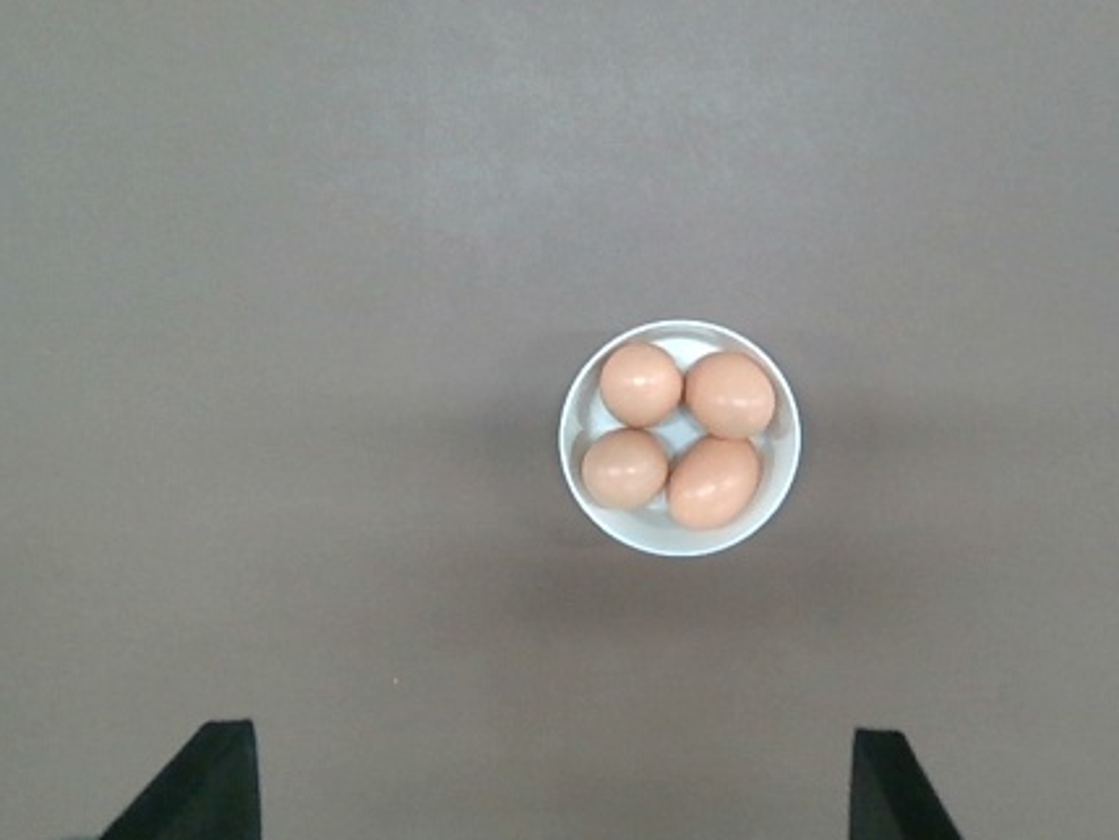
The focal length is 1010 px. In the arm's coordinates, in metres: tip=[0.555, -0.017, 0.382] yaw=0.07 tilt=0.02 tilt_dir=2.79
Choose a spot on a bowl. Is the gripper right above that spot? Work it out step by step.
Bowl: pixel (682, 439)
Where the gripper would land: (612, 424)
Gap right in the image ≈ 0.036 m
Gap up in the image ≈ -0.011 m
Image right, in the arm's axes = (cos(yaw), sin(yaw)) = (cos(0.07), sin(0.07)) = (0.998, 0.070)
Image up, in the arm's axes = (-sin(yaw), cos(yaw)) = (-0.070, 0.998)
Move = gap right × image right + gap up × image up = 0.036 × (0.998, 0.070) + (-0.011) × (-0.070, 0.998) = (0.037, -0.008) m
Goal = tip + move = (0.555, -0.017) + (0.037, -0.008) = (0.592, -0.025) m
Distance to move = √(0.037² + (-0.008)²) = 0.038 m
Lined up (within 0.02 m)? 0.038 ≥ 0.02, so no
